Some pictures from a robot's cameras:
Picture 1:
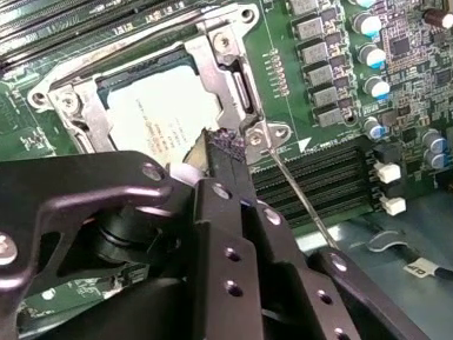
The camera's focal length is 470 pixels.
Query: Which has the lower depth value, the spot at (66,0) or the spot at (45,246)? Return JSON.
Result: {"value": "spot at (45,246)"}
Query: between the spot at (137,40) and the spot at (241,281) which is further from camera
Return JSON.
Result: {"value": "spot at (137,40)"}
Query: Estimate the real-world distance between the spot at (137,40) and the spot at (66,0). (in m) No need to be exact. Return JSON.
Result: {"value_m": 0.03}
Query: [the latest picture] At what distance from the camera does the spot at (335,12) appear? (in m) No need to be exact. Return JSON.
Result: {"value_m": 0.20}
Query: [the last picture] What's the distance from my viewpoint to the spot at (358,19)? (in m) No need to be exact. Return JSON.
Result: {"value_m": 0.20}
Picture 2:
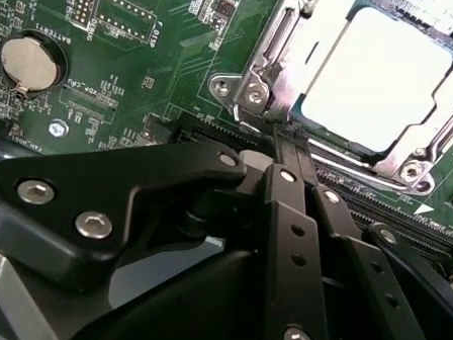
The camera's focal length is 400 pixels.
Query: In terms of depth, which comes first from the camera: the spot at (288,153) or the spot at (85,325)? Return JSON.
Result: {"value": "spot at (85,325)"}
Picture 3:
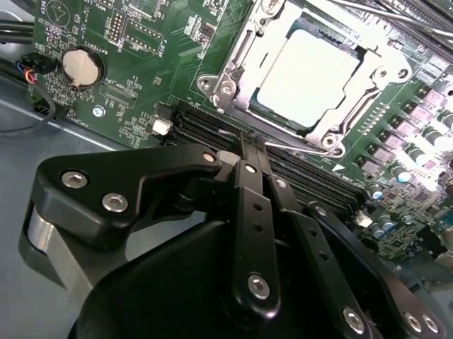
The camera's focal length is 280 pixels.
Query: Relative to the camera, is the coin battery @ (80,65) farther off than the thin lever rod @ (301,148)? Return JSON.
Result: {"value": false}
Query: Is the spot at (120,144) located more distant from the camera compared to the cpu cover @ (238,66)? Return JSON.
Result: {"value": true}
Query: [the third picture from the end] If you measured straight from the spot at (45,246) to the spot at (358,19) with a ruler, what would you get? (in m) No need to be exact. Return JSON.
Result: {"value_m": 0.16}
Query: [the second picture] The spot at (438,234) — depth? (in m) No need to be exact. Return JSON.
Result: {"value_m": 0.17}
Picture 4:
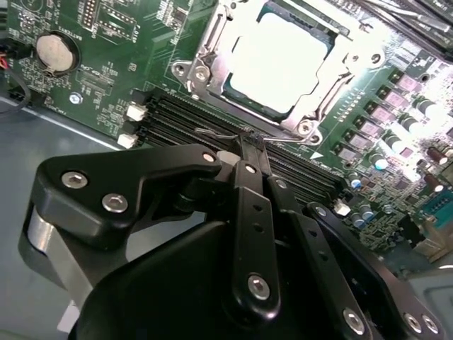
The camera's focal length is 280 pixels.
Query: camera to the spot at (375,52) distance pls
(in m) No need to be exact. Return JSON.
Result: {"value_m": 0.15}
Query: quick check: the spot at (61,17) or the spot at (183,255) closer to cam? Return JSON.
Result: {"value": "spot at (183,255)"}
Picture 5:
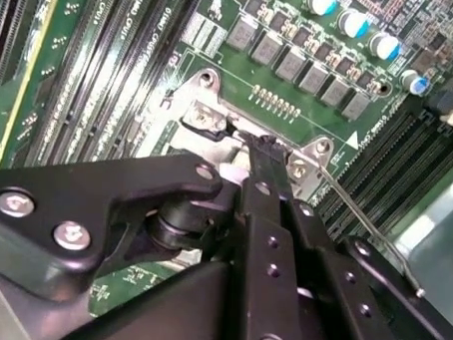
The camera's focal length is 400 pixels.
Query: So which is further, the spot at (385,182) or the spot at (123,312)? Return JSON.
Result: {"value": "spot at (385,182)"}
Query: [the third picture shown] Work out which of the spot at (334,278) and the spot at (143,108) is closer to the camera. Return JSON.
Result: {"value": "spot at (334,278)"}
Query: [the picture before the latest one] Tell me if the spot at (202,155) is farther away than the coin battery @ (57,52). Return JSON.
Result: {"value": false}
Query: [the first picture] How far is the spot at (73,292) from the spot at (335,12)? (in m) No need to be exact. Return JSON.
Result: {"value_m": 0.19}
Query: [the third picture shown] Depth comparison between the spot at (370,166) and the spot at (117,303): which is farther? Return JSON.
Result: {"value": "spot at (370,166)"}
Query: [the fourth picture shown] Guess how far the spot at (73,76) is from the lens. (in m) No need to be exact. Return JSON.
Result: {"value_m": 0.17}
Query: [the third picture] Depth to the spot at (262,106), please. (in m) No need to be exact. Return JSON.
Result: {"value_m": 0.16}
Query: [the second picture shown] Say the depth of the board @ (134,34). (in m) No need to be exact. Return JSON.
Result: {"value_m": 0.15}
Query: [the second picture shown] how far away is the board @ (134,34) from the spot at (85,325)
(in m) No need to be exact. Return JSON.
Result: {"value_m": 0.11}
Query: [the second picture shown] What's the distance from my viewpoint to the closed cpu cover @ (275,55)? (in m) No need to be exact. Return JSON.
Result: {"value_m": 0.14}
